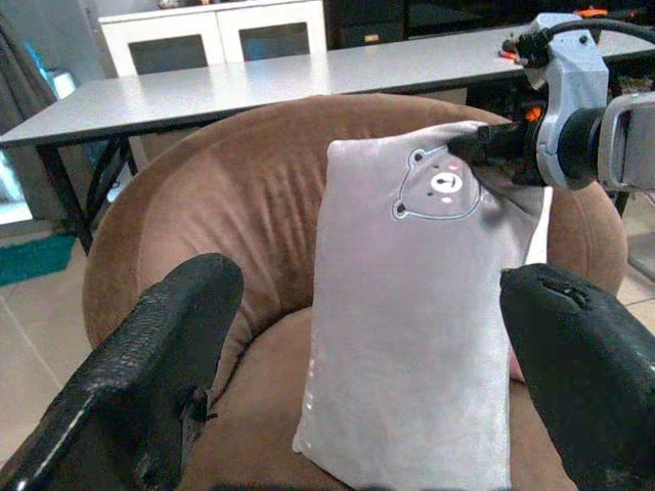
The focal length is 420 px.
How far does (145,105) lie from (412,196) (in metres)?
0.798

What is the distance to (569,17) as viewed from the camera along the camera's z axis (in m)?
0.287

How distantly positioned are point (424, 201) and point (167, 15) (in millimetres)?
1287

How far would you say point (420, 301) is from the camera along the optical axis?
1.337ft

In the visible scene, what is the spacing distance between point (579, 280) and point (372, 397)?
0.391 meters

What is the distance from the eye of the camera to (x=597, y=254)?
673mm

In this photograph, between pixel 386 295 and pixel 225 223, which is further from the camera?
pixel 225 223

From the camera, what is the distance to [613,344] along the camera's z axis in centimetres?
6.6

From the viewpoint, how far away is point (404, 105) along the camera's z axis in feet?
2.703

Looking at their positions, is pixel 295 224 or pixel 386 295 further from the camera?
pixel 295 224

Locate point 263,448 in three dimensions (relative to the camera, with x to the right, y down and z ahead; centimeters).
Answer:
(-9.7, 27.7, 56.9)

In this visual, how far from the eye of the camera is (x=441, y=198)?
400 mm

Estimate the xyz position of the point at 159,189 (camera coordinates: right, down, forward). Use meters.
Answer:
(-0.277, -0.090, 0.655)

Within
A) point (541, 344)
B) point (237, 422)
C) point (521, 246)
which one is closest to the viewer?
point (541, 344)

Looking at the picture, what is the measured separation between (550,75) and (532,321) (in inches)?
10.41

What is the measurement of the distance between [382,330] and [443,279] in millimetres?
84

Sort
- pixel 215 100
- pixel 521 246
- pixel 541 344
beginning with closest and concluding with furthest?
1. pixel 541 344
2. pixel 521 246
3. pixel 215 100

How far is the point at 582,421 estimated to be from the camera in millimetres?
71

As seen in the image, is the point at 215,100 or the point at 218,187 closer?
the point at 218,187

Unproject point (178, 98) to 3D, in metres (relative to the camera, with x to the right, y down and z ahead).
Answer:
(-0.374, -0.355, 0.993)

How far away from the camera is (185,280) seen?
3.05 inches

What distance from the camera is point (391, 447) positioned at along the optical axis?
432mm

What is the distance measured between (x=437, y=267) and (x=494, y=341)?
0.297ft
